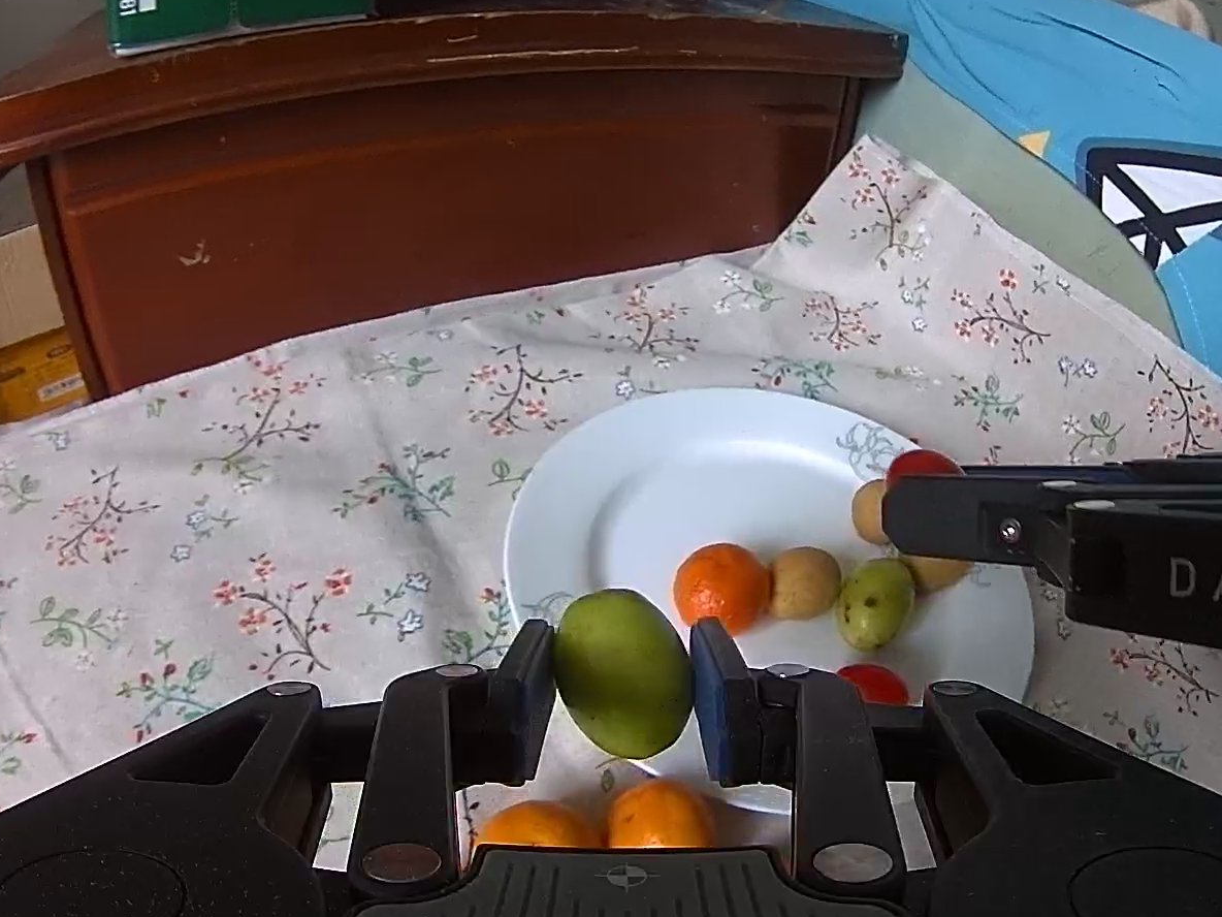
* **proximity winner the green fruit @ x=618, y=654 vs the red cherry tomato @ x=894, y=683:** The green fruit
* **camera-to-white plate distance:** 322 millimeters
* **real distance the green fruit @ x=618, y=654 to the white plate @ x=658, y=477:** 185 millimeters
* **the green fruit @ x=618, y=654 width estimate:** 26 millimeters
